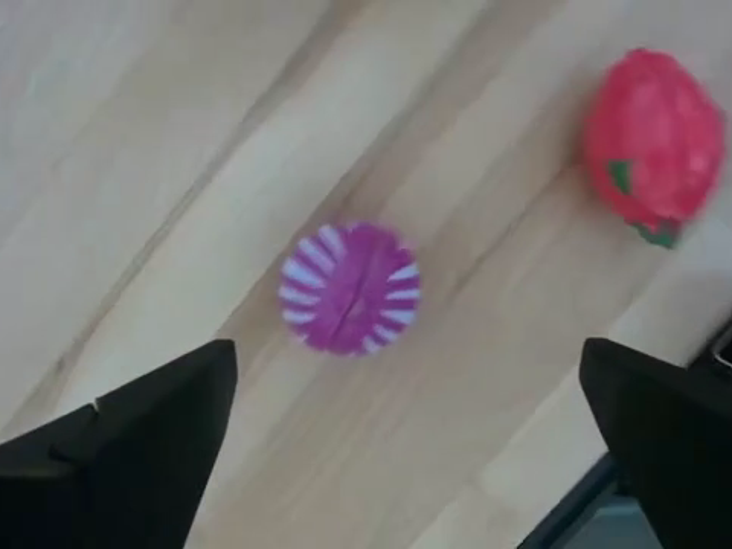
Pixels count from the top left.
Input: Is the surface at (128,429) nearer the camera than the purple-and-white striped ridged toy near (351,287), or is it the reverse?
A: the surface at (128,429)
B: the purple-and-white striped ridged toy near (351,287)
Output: A
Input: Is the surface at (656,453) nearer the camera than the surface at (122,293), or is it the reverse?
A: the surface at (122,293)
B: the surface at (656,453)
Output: B
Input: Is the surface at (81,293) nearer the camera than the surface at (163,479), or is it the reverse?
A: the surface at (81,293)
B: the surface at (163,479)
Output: B
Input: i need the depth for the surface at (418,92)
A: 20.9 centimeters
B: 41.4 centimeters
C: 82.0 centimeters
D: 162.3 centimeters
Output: A
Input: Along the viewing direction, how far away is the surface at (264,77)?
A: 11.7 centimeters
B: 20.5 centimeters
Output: B
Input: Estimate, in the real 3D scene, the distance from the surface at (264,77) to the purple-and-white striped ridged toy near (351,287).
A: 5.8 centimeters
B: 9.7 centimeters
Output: B
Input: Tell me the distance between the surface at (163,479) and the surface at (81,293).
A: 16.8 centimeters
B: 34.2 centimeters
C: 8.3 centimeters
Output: A
